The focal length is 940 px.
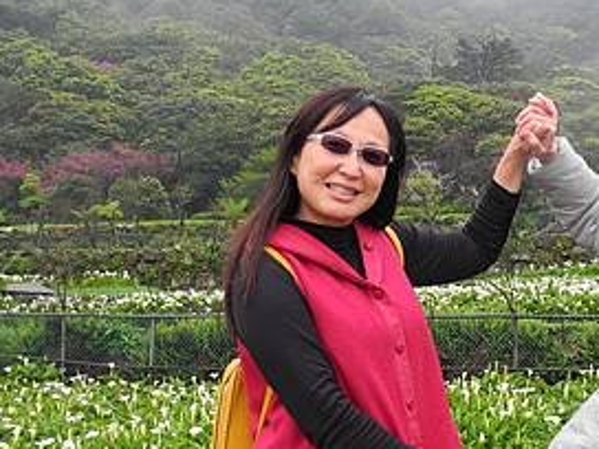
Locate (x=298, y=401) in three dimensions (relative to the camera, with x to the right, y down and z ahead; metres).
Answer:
(0.00, 0.30, 1.61)

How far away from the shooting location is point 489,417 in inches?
214

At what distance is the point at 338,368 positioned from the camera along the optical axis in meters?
1.68

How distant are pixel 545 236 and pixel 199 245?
8210 millimetres

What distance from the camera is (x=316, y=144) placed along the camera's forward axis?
1.78 meters

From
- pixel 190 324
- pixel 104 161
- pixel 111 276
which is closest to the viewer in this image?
pixel 190 324

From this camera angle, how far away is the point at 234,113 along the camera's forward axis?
40735 mm

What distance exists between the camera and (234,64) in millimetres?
59388

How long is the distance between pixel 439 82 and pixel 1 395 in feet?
122

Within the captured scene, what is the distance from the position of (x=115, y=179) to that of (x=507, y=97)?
16.9 m

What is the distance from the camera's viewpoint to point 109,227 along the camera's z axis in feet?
95.0

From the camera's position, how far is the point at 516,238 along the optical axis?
60.4ft

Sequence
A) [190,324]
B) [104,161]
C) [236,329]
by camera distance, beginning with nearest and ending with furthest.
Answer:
[236,329]
[190,324]
[104,161]

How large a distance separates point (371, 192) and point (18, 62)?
5174 centimetres

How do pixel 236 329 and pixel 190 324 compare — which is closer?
pixel 236 329

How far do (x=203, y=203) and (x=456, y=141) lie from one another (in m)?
10.5

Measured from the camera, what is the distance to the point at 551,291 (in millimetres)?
12148

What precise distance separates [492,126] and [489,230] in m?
33.1

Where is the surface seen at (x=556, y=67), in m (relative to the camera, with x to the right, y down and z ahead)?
(16.41, -10.12, 58.52)

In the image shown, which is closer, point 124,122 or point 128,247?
point 128,247

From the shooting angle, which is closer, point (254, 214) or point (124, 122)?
point (254, 214)

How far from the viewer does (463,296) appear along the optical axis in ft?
40.9

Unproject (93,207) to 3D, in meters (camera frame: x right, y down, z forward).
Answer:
(-6.50, -0.53, 31.26)
